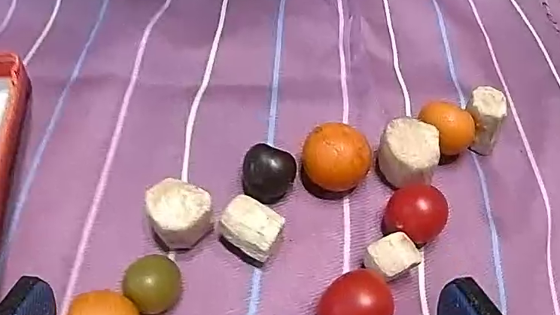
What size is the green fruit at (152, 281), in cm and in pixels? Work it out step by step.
Physical size ≈ 2.7 cm
Edge pixels: (134, 260), (173, 307)
Size in pixels = √((173 − 134)² + (307 − 260)²) = 61 px
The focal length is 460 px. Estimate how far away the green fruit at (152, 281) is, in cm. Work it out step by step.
Distance = focal length × physical size ÷ size in pixels = 460 × 2.7 ÷ 61 = 20.4 cm
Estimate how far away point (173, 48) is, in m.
0.299
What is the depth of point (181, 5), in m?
0.325
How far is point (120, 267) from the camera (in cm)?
21.3
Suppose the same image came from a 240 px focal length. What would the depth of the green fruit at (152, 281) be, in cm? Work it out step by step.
Distance = focal length × physical size ÷ size in pixels = 240 × 2.7 ÷ 61 = 10.6 cm
